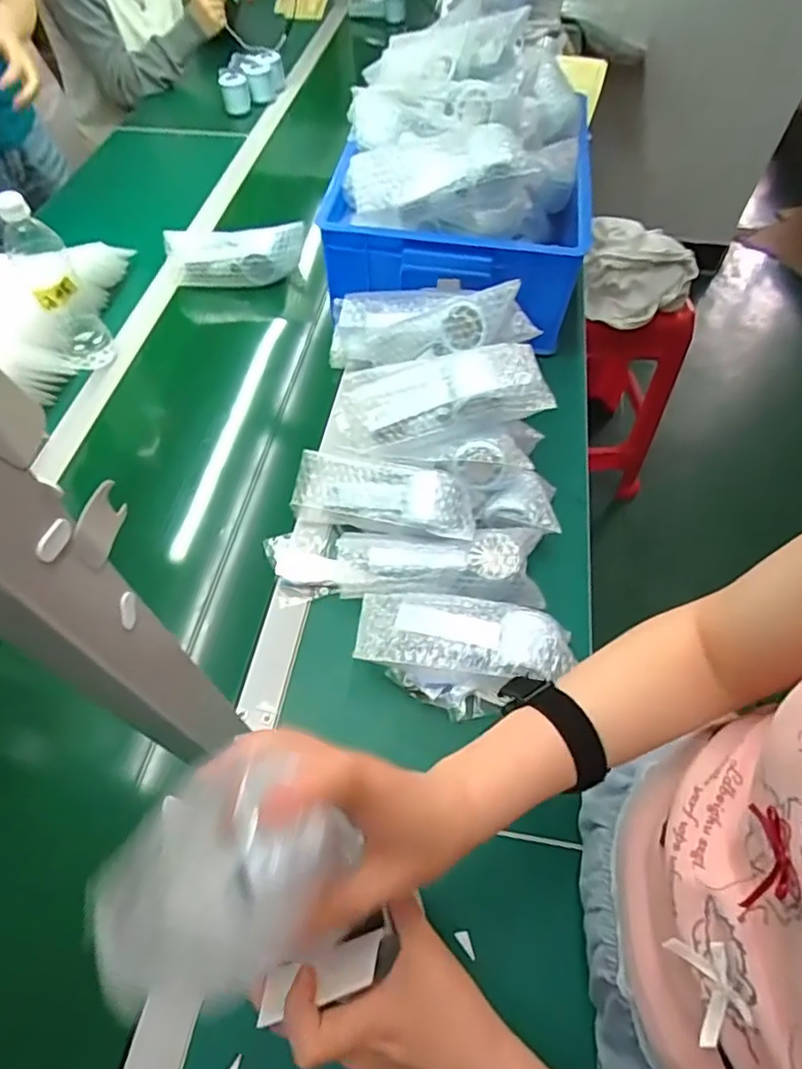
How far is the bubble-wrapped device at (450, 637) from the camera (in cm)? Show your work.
Edge pixels: (358, 623), (572, 651)
True span ≈ 20.6 cm
Apparent span = √((572 - 358)² + (651 - 623)²) = 216 px
Focal length ≈ 570 px
Depth = focal length × true span / apparent span = 570 × 20.6 / 216 = 54.4 cm
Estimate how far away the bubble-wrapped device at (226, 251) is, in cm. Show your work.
Edge pixels: (164, 247), (306, 237)
True span ≈ 22.0 cm
Apparent span = √((306 - 164)² + (247 - 237)²) = 142 px
Depth = focal length × true span / apparent span = 570 × 22.0 / 142 = 88.3 cm
